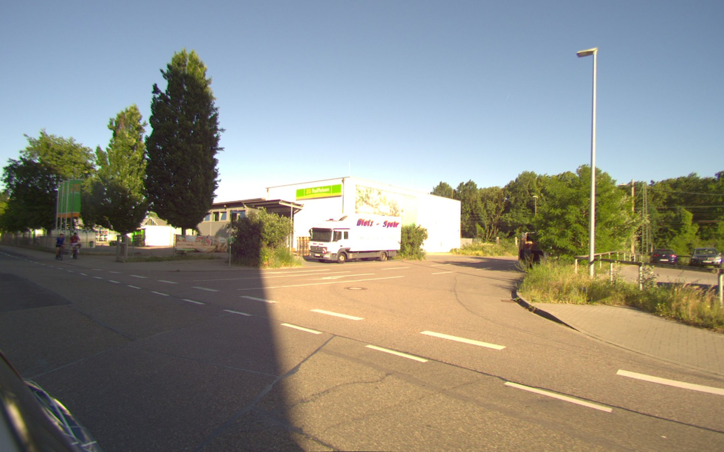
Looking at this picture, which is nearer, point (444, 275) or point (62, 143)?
point (444, 275)

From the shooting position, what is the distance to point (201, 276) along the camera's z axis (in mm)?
19670

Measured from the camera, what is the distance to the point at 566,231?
20.0 metres

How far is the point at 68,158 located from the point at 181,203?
25729mm

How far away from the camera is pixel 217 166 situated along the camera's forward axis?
28540 millimetres

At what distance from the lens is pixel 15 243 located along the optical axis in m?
53.0

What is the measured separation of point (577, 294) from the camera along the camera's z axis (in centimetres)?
1009

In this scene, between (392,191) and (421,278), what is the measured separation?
85.5 ft

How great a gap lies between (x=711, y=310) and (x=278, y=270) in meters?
18.5

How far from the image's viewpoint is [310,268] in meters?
25.0

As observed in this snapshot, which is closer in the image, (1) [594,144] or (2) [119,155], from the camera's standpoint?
(1) [594,144]

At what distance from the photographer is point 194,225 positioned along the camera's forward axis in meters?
26.8

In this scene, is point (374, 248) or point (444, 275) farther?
point (374, 248)

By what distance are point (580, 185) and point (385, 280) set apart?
1191cm

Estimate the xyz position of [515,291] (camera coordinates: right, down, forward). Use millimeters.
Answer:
(5980, 2456, 14156)

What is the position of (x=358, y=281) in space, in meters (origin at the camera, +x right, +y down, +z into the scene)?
(0.11, 2.50, 16.90)

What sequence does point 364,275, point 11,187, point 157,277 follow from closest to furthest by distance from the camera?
point 157,277
point 364,275
point 11,187

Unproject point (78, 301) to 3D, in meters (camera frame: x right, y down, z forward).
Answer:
(-6.30, 1.71, 8.54)

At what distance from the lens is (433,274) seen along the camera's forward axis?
75.4 ft

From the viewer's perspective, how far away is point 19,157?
40993 mm

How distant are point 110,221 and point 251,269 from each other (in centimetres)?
1999

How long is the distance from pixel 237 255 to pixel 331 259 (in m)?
6.29

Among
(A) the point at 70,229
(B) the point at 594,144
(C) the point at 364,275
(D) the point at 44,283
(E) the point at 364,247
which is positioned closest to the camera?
(D) the point at 44,283
